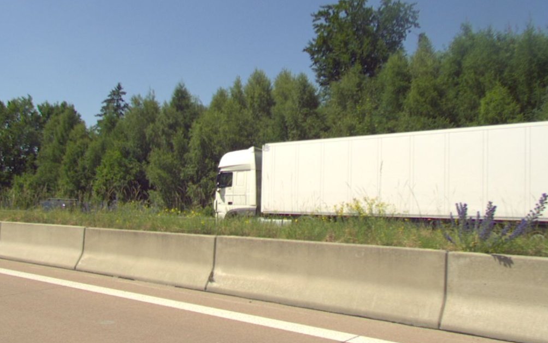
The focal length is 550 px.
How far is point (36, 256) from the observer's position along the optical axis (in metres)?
11.1

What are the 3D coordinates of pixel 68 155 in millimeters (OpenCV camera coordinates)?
(-25245, -1905, 65046)

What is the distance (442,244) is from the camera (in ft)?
21.2

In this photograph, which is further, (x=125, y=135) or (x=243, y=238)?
(x=125, y=135)

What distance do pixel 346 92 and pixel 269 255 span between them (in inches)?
1538

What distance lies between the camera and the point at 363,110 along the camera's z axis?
4104 centimetres

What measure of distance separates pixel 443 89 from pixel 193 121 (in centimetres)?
2711

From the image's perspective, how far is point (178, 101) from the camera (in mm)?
59128

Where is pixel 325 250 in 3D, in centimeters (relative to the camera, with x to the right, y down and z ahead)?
(64, 97, 700)

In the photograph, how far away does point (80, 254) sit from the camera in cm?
1022

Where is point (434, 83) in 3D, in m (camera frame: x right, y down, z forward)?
(11.19, -5.99, 39.65)

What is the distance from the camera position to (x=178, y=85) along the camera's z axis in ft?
195

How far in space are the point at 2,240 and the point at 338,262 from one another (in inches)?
348

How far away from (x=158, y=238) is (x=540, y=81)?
36.9 meters

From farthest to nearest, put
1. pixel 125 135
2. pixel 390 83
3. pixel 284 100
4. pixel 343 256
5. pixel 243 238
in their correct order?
pixel 125 135 > pixel 284 100 > pixel 390 83 > pixel 243 238 > pixel 343 256

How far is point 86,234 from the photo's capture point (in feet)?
33.6

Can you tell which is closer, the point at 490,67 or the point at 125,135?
the point at 490,67

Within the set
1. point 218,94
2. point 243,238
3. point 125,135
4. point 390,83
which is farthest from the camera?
point 125,135

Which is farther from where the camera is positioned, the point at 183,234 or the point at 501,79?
the point at 501,79

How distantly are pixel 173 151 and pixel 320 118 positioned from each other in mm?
15912

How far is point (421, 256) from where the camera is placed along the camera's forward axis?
632cm

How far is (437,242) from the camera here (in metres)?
6.56

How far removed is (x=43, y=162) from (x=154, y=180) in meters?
32.4
